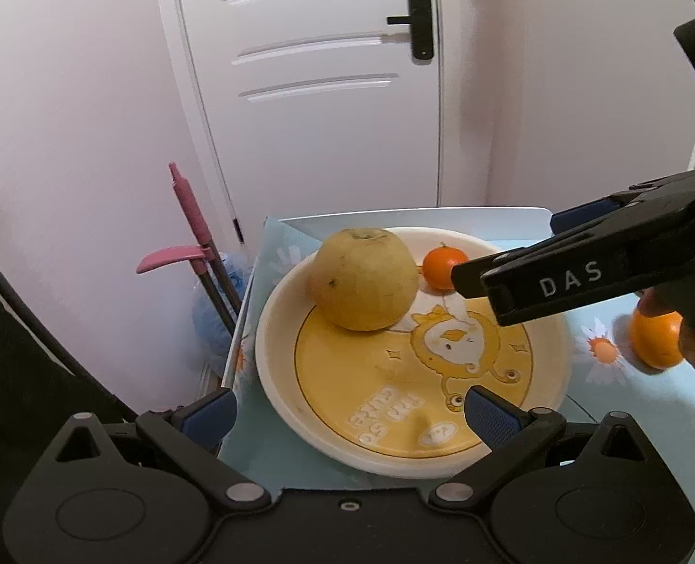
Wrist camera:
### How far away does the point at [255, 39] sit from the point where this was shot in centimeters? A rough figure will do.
87 cm

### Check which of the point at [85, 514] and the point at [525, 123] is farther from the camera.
the point at [525, 123]

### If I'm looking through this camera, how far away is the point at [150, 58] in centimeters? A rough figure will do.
76 cm

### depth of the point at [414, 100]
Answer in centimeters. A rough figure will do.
101 cm

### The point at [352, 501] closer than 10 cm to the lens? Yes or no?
yes

